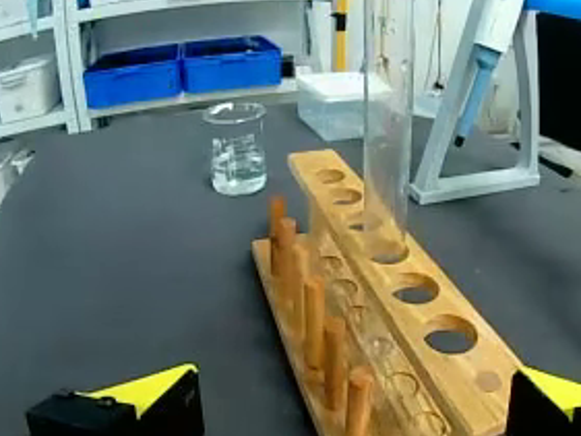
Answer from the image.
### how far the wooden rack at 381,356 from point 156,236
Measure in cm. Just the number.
24.1

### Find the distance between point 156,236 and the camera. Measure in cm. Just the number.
39.0

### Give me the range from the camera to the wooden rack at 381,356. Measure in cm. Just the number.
23.7

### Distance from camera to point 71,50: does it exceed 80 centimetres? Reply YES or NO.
YES

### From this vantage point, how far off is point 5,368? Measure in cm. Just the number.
24.8

